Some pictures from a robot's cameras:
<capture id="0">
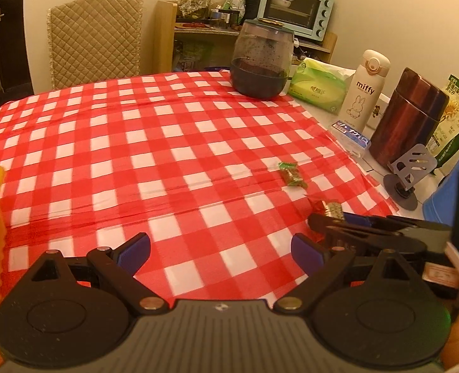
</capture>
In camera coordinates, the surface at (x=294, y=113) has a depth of 453 millimeters.
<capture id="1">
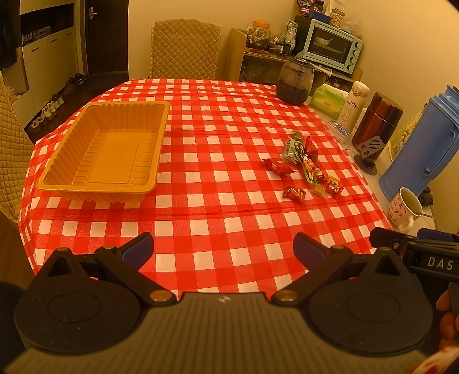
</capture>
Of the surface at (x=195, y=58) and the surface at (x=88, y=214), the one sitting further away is the surface at (x=195, y=58).
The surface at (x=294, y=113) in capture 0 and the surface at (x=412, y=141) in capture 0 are 253 millimeters apart.
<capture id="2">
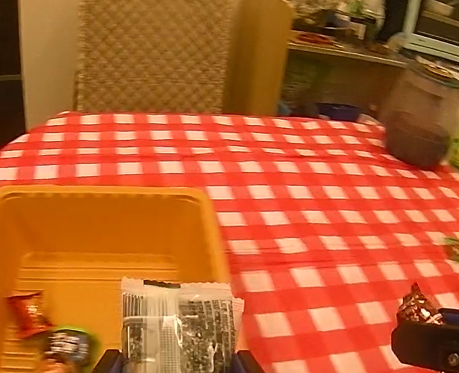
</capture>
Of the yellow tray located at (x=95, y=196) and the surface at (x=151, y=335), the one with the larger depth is the yellow tray located at (x=95, y=196).
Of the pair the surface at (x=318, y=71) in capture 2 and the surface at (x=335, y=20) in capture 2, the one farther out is the surface at (x=318, y=71) in capture 2.
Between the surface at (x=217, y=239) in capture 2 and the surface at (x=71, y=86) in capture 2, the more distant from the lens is the surface at (x=71, y=86) in capture 2.
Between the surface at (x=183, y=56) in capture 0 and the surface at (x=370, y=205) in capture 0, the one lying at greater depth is the surface at (x=183, y=56) in capture 0.
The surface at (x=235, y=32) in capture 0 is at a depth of 867 millimeters.
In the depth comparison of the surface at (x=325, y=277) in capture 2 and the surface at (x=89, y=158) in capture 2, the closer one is the surface at (x=325, y=277) in capture 2.
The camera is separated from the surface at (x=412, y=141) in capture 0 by 345 millimeters.
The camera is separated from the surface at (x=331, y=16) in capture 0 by 995 millimeters.
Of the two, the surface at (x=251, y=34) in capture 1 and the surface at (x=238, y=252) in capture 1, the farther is the surface at (x=251, y=34) in capture 1.
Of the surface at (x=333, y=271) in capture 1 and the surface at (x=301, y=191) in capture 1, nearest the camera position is the surface at (x=333, y=271) in capture 1.
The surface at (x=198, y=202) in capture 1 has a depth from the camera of 370 millimeters.
